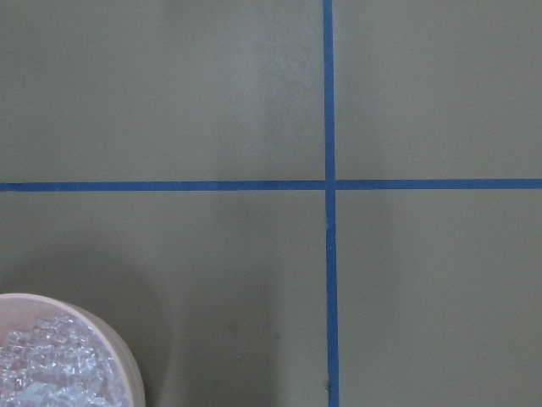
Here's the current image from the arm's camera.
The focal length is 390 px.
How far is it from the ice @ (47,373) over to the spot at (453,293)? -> 38.0 centimeters
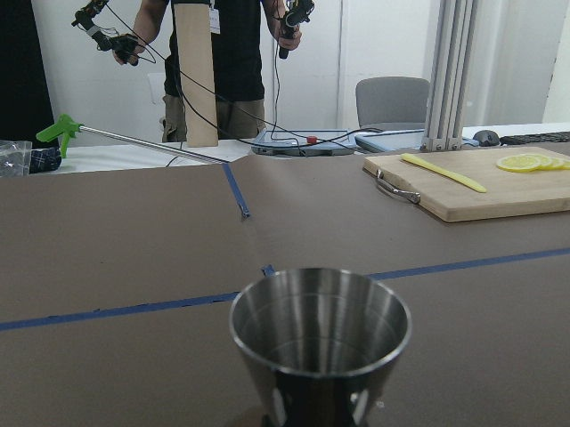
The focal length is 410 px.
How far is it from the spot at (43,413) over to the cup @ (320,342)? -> 15.6 centimeters
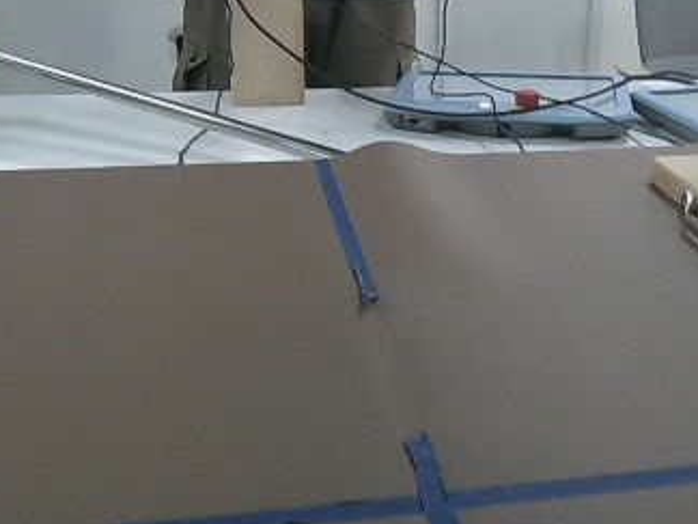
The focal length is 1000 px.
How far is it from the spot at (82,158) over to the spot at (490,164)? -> 53.0 centimeters
